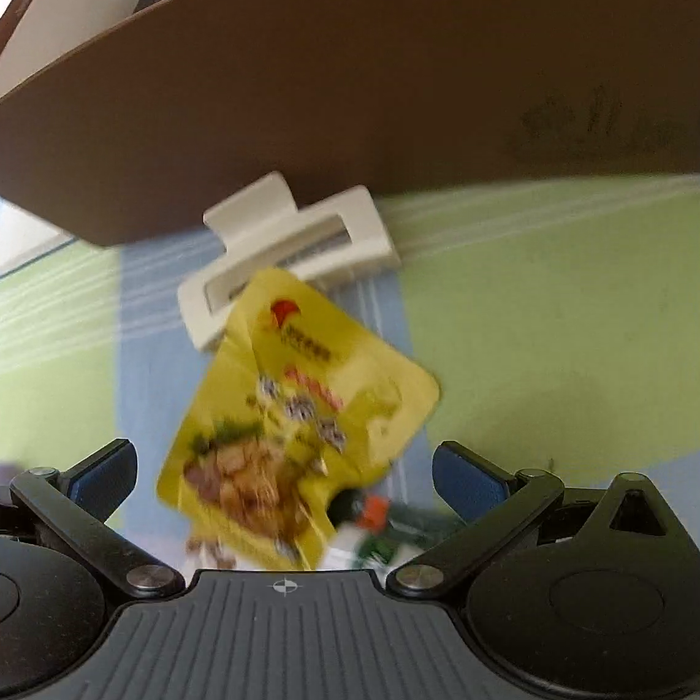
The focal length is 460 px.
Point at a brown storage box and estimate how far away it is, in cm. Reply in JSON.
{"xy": [508, 47], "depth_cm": 9.3}
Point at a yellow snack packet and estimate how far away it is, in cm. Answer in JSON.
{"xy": [304, 407], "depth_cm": 16.5}
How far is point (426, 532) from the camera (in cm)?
14.8
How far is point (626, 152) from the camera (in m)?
0.12
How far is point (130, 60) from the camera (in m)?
0.10
